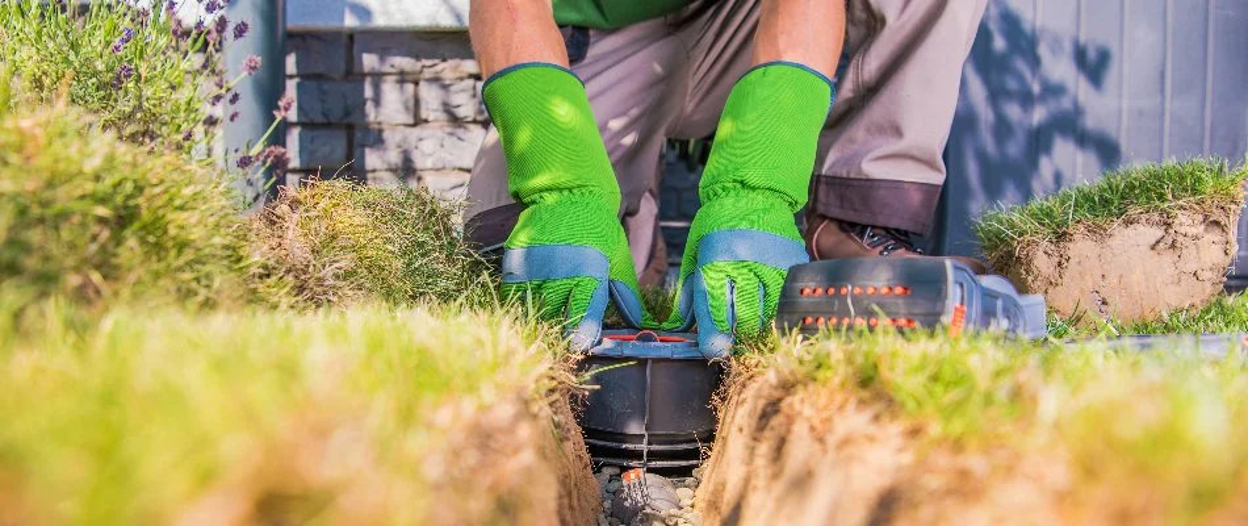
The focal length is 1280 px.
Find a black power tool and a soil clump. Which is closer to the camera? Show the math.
Black power tool: at (905, 297), depth ≈ 97.1 cm
Soil clump: at (1127, 267), depth ≈ 147.9 cm
Depths: 97.1 < 147.9
Closer: black power tool
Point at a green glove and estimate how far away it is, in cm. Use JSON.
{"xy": [750, 204], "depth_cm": 115.4}
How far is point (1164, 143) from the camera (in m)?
2.111
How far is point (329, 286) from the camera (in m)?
1.058
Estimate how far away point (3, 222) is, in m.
0.736
